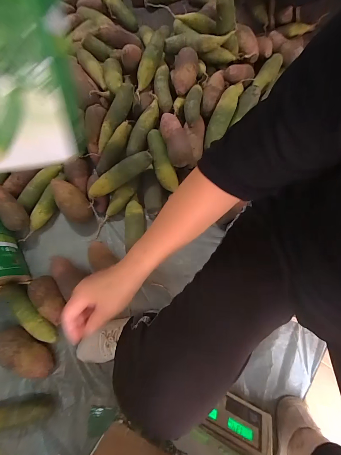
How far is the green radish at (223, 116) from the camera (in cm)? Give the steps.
Opposite edges: (237, 83), (206, 148)
Real size ≈ 21.7 cm
Apparent size = √((237 − 206)² + (148 − 83)²) = 72 px
Focal length ≈ 240 px
Distance from the camera = focal length × real size / apparent size = 240 × 21.7 / 72 = 72.3 cm
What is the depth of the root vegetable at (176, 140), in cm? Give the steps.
Opposite edges: (167, 112), (185, 166)
Real size ≈ 16.3 cm
Apparent size = √((185 − 167)² + (166 − 112)²) = 57 px
Distance from the camera = focal length × real size / apparent size = 240 × 16.3 / 57 = 68.6 cm
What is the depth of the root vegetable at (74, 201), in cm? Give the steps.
Opposite edges: (55, 178), (83, 223)
Real size ≈ 16.6 cm
Apparent size = √((83 − 55)² + (223 − 178)²) = 53 px
Distance from the camera = focal length × real size / apparent size = 240 × 16.6 / 53 = 75.2 cm
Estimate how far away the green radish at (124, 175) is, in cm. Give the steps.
Opposite edges: (88, 197), (150, 154)
Real size ≈ 22.0 cm
Apparent size = √((150 − 88)² + (197 − 154)²) = 75 px
Distance from the camera = focal length × real size / apparent size = 240 × 22.0 / 75 = 70.4 cm
